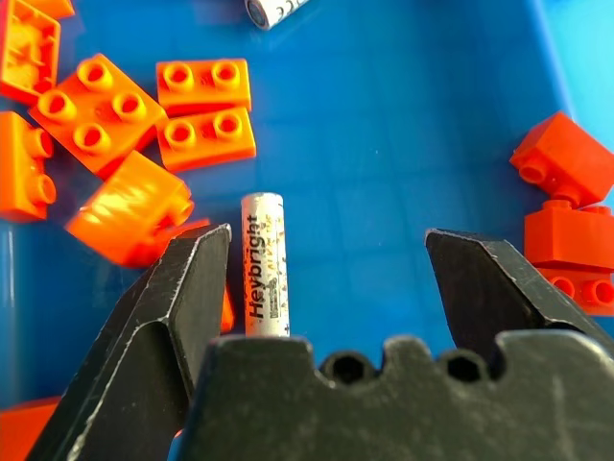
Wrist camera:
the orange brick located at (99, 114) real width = 3.1 centimeters
